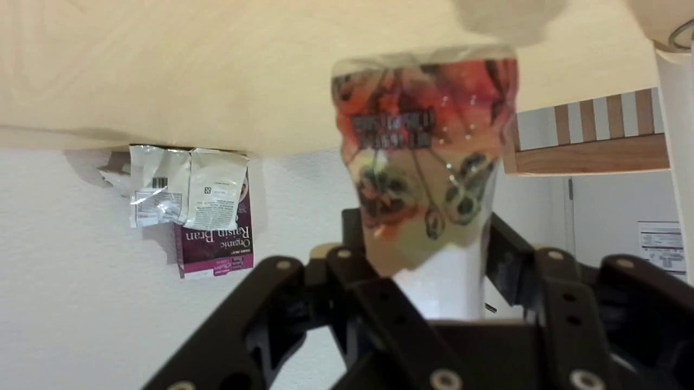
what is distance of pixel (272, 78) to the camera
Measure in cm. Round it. Approx. 42 cm.
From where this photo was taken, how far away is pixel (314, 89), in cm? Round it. Approx. 48 cm.
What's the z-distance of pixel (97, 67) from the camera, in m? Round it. Approx. 0.35 m.
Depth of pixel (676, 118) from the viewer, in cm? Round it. Approx. 34 cm.
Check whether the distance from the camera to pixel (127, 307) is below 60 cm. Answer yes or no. No.
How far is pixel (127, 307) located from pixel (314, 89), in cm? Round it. Approx. 82 cm.
